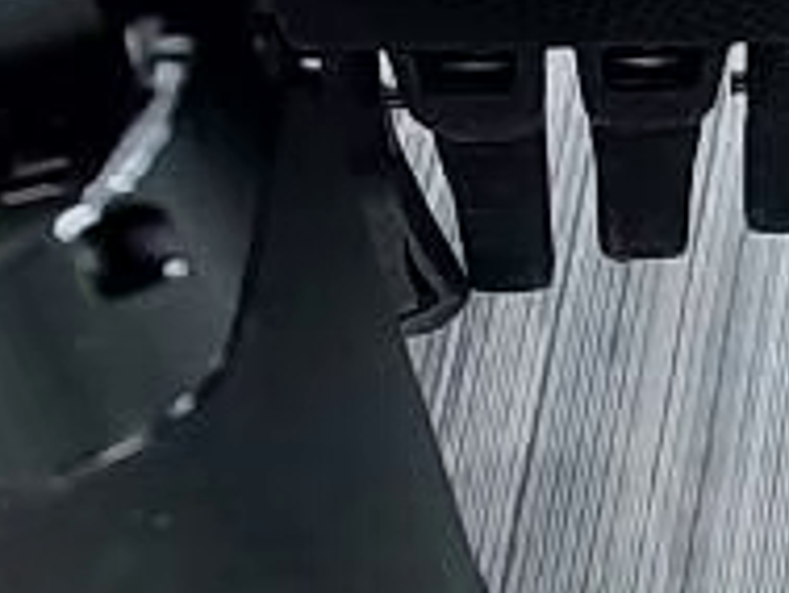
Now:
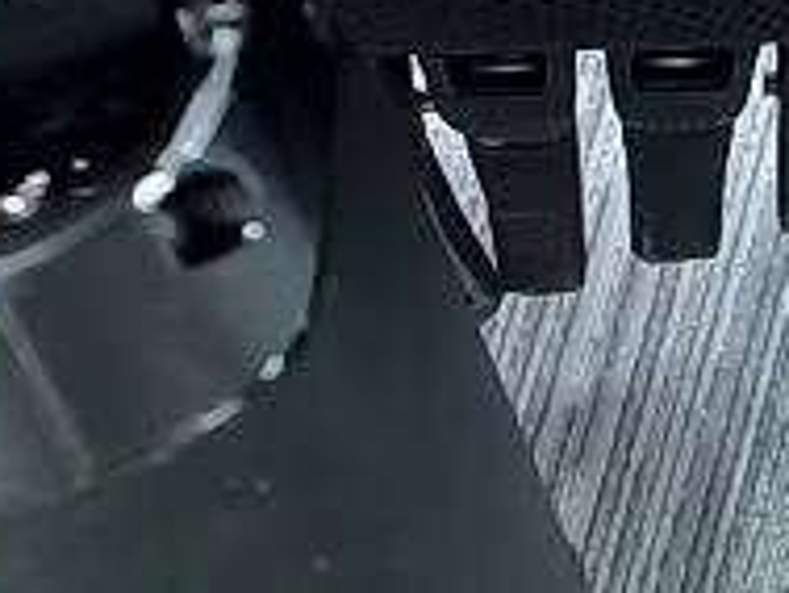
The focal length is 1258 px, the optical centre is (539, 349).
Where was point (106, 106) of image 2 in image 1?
on the gripper
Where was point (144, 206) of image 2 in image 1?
moved
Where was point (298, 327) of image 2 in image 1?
on the gripper
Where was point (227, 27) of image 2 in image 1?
on the gripper
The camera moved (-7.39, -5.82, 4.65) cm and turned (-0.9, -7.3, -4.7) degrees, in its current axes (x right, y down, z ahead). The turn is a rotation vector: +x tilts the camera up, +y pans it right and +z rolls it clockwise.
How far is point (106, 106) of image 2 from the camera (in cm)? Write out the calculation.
In image 1: it moves with the camera, so can't triangulate
Estimated depth ≈ 6.5 cm
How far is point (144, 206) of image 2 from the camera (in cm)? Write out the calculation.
In image 1: it moved, so can't triangulate
Estimated depth ≈ 6.1 cm
